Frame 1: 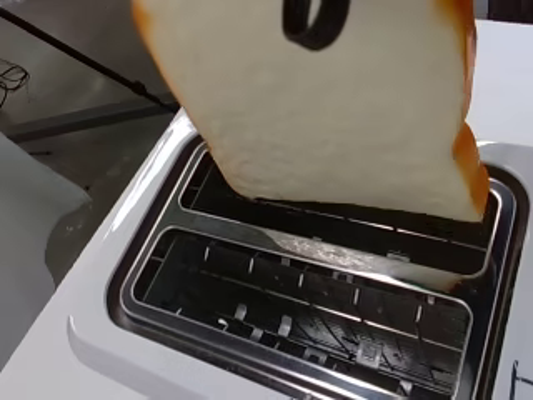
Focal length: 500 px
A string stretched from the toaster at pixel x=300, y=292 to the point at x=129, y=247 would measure 0.08 meters.
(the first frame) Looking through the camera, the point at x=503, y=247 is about 0.19 meters away.
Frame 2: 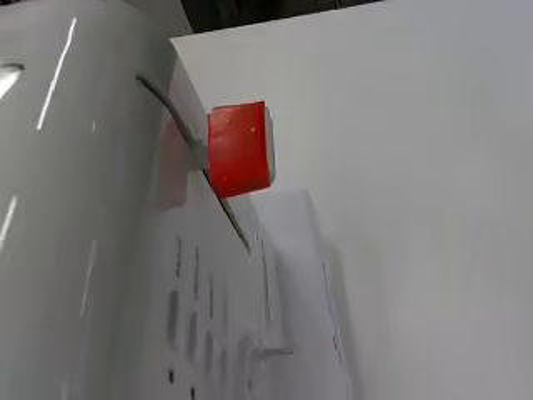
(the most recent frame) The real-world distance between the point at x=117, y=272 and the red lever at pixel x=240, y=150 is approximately 0.07 meters.
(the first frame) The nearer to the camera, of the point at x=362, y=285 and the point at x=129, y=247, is the point at x=362, y=285.
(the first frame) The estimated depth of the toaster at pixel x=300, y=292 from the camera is 0.23 meters.
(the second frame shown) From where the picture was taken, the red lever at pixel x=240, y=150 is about 0.16 meters away.
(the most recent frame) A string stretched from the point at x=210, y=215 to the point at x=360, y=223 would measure 0.20 meters.
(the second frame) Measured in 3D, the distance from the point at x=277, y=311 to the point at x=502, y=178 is 0.20 meters.
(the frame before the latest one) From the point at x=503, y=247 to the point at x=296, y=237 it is 0.08 meters.
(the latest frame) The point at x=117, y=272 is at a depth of 0.11 meters.
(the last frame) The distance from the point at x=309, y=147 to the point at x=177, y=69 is 0.24 meters.
